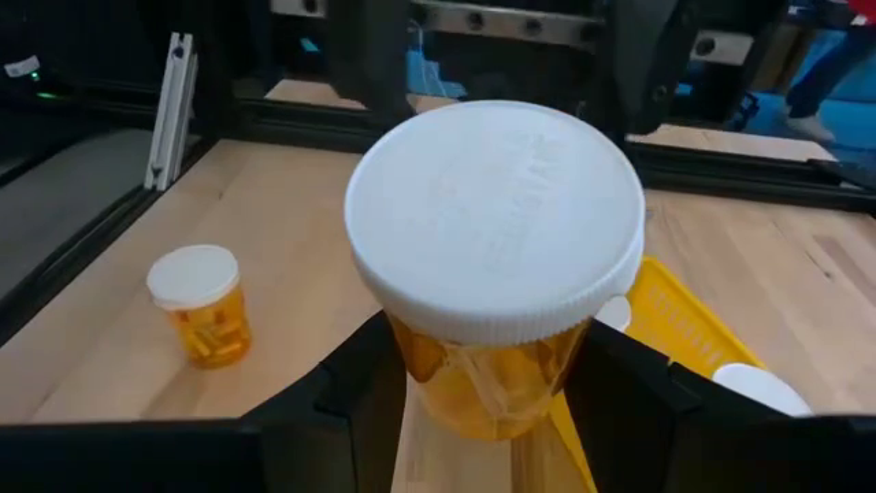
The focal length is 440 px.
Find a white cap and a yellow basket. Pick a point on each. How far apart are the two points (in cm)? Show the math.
White cap: at (494, 207), depth ≈ 6.6 cm
Yellow basket: at (676, 326), depth ≈ 27.9 cm
Gap in the image plane ≈ 14.9 cm
Depth gap = 27.9 - 6.6 = 21.3 cm
Distance = sqrt(gap in the image plane^2 + depth gap^2) = sqrt(14.9^2 + 21.3^2) = 26.0 cm
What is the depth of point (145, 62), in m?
0.510
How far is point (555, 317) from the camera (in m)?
0.058
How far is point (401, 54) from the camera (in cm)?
13.9
